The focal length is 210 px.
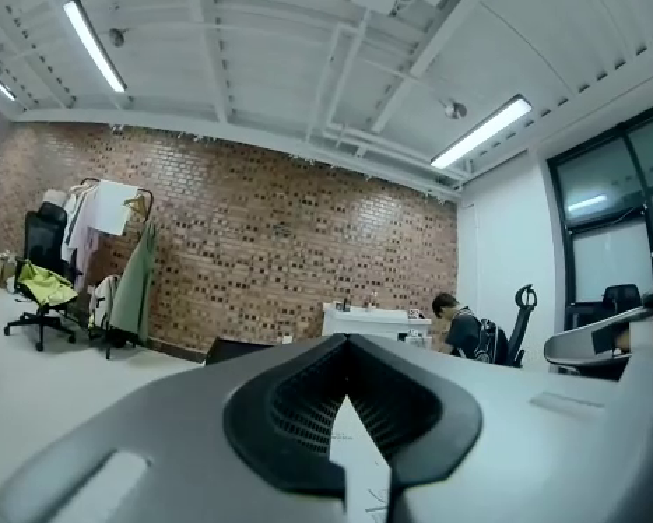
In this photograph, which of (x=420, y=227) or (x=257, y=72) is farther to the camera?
(x=420, y=227)

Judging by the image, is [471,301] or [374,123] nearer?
[374,123]

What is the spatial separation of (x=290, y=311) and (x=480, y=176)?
2948 millimetres

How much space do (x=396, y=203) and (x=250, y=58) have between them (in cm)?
229.7

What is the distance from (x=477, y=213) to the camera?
233.5cm

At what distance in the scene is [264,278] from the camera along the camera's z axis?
212.0 centimetres

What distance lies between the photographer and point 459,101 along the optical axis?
4.753 feet

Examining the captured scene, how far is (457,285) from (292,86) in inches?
124.40

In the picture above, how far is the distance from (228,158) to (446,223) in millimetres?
2966

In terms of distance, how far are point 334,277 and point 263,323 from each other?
87.5 cm

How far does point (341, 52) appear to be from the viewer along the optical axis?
1.252 metres

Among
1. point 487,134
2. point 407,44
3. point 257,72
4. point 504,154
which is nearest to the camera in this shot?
point 407,44

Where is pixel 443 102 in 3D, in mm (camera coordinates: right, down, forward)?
(1054, -1425, 1411)

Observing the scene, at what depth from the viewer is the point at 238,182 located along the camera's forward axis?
7.002ft

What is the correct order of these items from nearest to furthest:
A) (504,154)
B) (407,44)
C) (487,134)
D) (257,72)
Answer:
(407,44), (487,134), (257,72), (504,154)

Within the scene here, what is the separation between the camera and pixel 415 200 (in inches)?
102.10

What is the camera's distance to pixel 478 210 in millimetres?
2306

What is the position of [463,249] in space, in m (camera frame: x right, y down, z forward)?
(1.873, -0.129, 2.542)

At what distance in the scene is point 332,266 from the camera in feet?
7.452

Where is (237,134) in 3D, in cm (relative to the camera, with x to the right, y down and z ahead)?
(-108.9, -146.7, 213.9)

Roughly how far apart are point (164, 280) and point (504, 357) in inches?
116.35

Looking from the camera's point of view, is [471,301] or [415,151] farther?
[471,301]

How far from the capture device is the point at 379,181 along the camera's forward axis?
250.2cm
